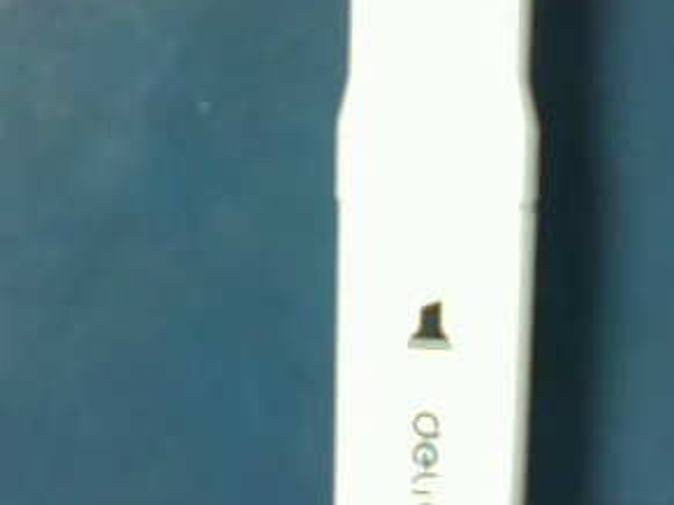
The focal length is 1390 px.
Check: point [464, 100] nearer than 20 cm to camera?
Yes.

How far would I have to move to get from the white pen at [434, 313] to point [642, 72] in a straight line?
Approx. 3.0 cm.

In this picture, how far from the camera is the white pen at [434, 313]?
Approx. 10.5 cm.

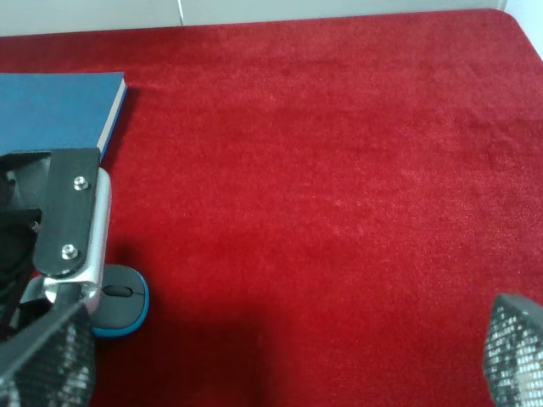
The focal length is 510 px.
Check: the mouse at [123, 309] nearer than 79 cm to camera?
Yes.

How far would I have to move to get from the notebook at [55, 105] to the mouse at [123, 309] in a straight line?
Approx. 25.6 cm.

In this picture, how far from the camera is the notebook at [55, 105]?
Approx. 51.6 cm.

